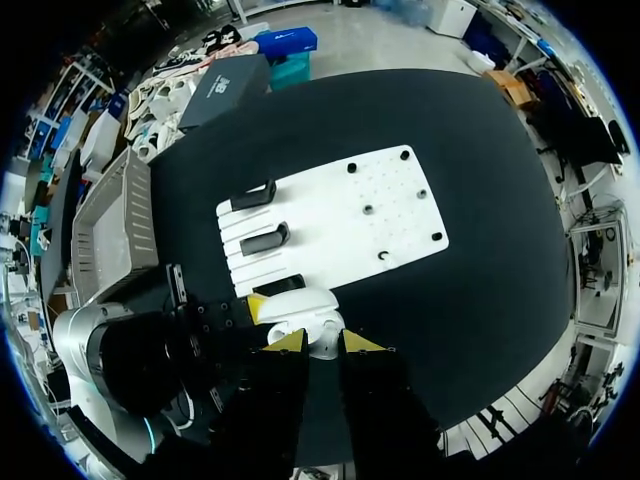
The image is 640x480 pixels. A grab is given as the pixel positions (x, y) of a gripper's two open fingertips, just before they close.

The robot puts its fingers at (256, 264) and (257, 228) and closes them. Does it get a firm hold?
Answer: Yes

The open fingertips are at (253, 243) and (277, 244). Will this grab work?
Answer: No

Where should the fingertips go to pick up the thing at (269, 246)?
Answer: [[265, 226], [274, 258]]

